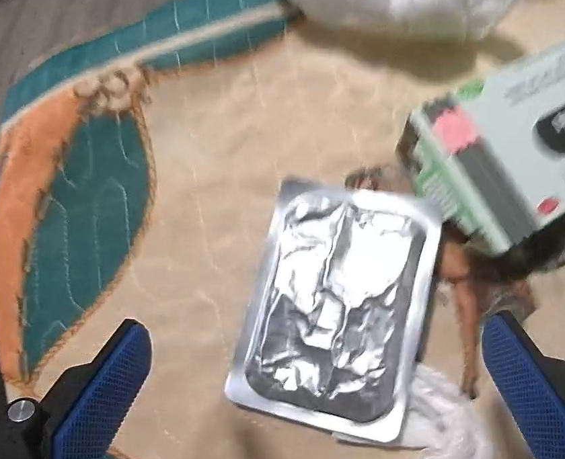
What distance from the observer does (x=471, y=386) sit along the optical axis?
5.54 inches

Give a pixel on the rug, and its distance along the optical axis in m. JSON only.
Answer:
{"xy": [183, 138], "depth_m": 0.192}

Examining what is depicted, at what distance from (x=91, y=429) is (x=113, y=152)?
14.9 cm

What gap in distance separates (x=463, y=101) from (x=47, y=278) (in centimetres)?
20.9

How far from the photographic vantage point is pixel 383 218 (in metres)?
0.15

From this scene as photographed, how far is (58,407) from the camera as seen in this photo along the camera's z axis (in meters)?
0.07

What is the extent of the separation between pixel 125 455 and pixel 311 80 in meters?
0.19

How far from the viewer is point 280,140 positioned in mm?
184

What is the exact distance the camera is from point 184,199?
0.602ft

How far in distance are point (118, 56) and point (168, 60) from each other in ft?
0.11

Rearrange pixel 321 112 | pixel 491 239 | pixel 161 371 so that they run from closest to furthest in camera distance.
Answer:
pixel 491 239 → pixel 161 371 → pixel 321 112

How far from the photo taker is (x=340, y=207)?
16.2cm

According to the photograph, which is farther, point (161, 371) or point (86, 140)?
point (86, 140)

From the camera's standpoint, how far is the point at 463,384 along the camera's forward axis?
5.58 inches

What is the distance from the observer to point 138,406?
15.9 centimetres

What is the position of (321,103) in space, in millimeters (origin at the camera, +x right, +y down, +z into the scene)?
(18, -58, 185)

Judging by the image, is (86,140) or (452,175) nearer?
(452,175)

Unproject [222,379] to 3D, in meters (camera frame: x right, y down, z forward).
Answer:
(-0.024, 0.060, 0.157)
